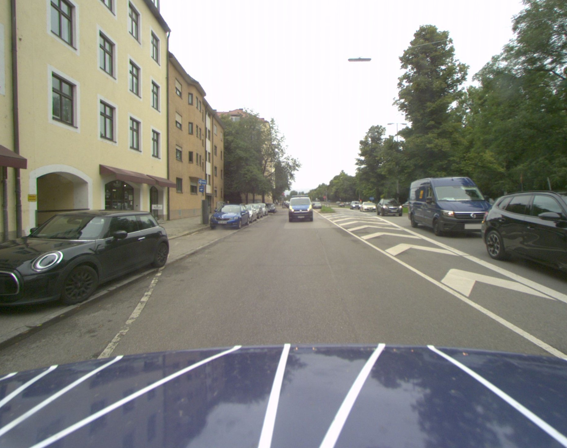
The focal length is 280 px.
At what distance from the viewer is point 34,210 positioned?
10082mm

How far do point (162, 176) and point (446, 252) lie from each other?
18.7 meters

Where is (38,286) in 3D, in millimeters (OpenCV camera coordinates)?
(-3421, 869, 4055)

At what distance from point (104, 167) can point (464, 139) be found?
35.0m

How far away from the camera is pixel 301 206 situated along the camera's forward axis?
72.6 ft

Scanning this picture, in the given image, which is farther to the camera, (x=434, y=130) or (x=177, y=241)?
(x=434, y=130)

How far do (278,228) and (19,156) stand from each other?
11.9 meters

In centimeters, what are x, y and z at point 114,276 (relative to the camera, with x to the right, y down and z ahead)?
(-316, 96, 538)

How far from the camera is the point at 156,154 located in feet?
65.7

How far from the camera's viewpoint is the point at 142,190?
17618mm

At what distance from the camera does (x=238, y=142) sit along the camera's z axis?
40.2 meters

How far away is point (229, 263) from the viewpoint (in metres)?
7.99

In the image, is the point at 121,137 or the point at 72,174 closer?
the point at 72,174

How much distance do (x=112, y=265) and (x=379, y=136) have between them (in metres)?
55.1

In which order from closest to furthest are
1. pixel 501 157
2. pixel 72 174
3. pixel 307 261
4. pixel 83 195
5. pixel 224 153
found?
pixel 307 261 < pixel 72 174 < pixel 83 195 < pixel 501 157 < pixel 224 153

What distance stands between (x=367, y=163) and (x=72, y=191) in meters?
49.7

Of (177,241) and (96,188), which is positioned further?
(96,188)

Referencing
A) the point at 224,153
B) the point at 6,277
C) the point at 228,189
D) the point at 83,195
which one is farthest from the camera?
the point at 228,189

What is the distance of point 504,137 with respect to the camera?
13.8 m

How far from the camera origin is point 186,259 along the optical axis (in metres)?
8.79

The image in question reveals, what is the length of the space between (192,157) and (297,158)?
79.0 feet

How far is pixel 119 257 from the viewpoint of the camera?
18.2ft

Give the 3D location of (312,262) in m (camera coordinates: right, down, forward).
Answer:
(0.82, 1.04, 7.72)
